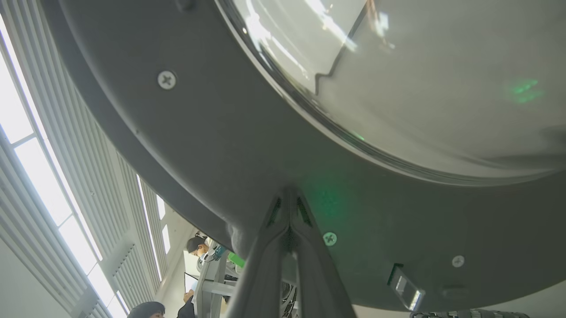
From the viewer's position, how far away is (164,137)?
104mm
